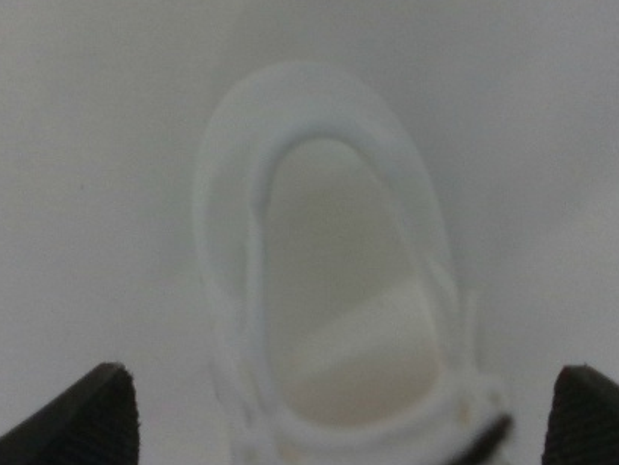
In three-dimensional space, how far apart are the point at (559, 87) and the shoe @ (330, 264)?
[A] 65 millimetres [B] 33 millimetres
Answer: A
distance from the point at (220, 234) to the point at (498, 46)?
[A] 75 millimetres [B] 112 millimetres
Answer: A
Can you tell how far the point at (432, 61) is from the camera?
[A] 77 millimetres [B] 19 millimetres [C] 38 millimetres [D] 154 millimetres
Answer: D
Distance, the point at (401, 332) to the point at (397, 234) (mm)?
Answer: 22 millimetres
